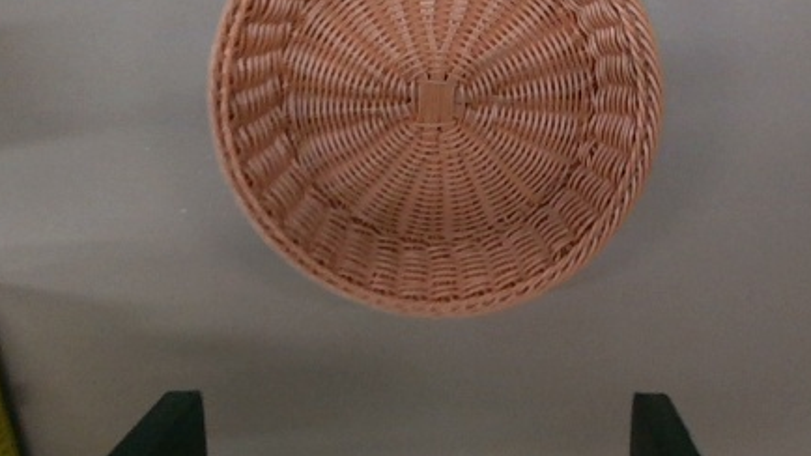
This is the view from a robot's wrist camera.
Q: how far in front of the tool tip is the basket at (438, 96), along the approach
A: 355 millimeters
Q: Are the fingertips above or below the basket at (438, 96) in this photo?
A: Below
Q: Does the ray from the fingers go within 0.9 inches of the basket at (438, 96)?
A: No
